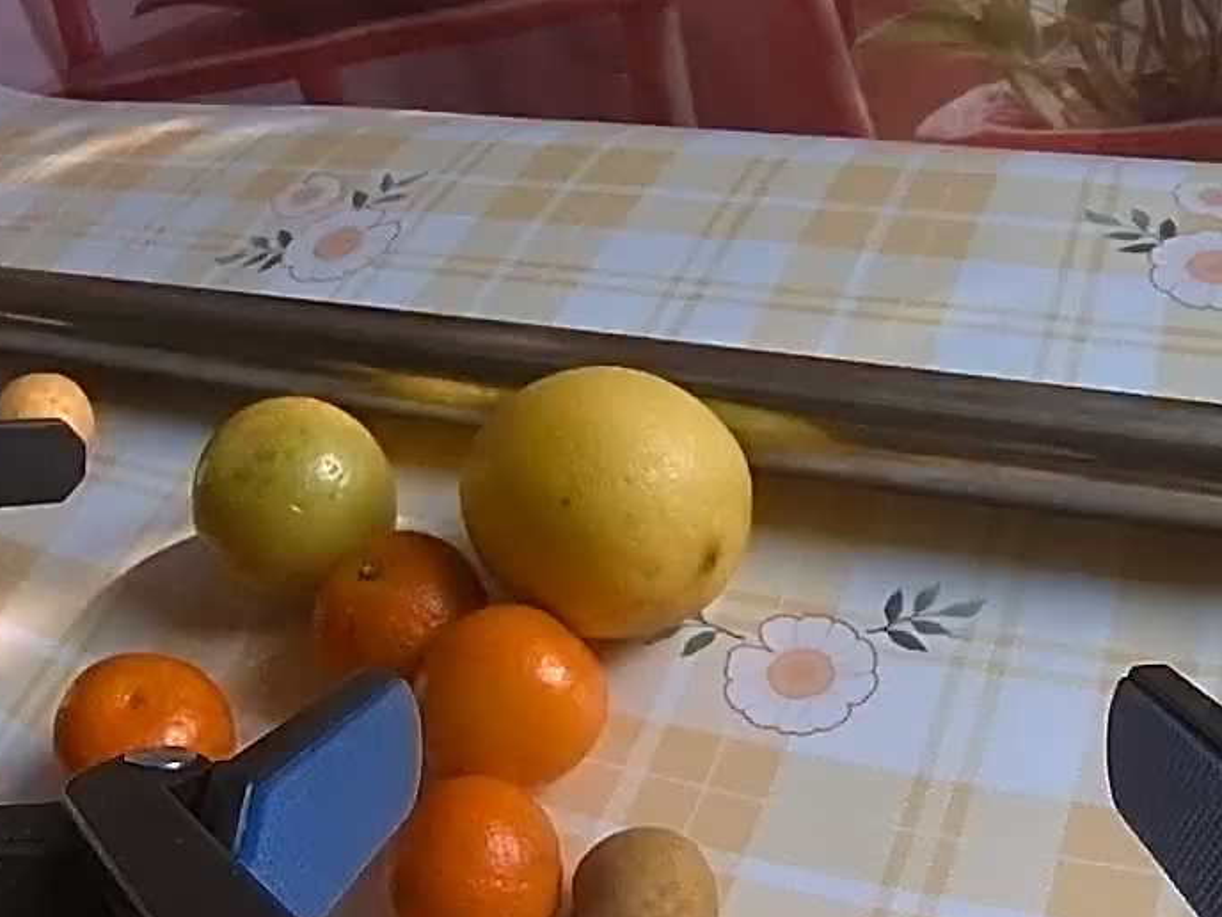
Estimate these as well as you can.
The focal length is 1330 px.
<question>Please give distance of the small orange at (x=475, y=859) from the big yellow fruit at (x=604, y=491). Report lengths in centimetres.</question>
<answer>7.4 cm</answer>
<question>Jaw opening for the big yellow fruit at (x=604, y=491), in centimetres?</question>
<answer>5.8 cm</answer>
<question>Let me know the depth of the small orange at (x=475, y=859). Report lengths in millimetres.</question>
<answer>210 mm</answer>
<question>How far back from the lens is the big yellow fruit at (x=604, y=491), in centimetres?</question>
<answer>24.9 cm</answer>
